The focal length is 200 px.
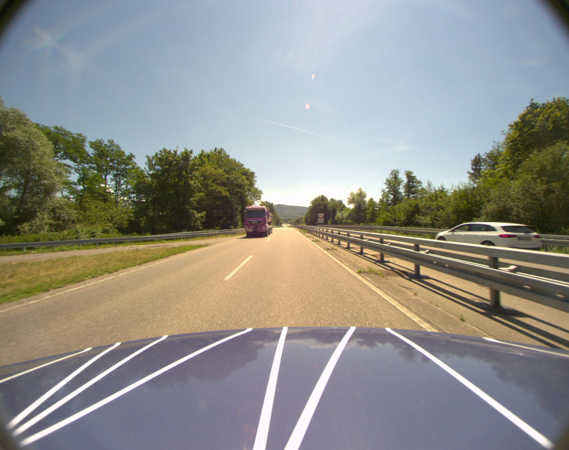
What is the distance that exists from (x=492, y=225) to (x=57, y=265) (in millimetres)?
27896

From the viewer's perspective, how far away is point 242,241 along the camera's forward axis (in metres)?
19.3

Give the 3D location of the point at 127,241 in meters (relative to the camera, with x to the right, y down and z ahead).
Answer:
(-13.42, 1.21, 16.93)

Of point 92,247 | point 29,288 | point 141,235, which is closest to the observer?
point 29,288

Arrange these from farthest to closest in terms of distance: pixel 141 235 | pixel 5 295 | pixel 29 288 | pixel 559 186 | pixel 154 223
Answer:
pixel 154 223, pixel 141 235, pixel 559 186, pixel 29 288, pixel 5 295

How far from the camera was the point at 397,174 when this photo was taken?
191 feet

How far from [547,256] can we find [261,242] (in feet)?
50.4

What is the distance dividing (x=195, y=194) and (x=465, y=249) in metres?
27.1

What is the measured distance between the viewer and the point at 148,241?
19543mm

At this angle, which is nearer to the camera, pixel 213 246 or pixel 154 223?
pixel 213 246

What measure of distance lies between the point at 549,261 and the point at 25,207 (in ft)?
135

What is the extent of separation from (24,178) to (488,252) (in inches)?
1709

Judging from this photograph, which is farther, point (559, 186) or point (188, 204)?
point (188, 204)

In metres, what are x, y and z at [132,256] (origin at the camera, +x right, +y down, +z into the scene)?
(-7.87, 1.49, 10.26)

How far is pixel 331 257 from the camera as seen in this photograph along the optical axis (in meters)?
9.45

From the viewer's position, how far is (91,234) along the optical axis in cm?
1839

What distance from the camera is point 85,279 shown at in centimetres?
630

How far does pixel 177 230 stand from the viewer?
959 inches

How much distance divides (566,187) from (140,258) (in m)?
25.1

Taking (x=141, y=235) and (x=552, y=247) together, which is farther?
(x=141, y=235)

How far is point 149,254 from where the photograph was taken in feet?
35.1

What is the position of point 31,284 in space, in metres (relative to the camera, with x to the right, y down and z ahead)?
(-7.33, 1.65, 5.77)

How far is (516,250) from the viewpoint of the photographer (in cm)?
817
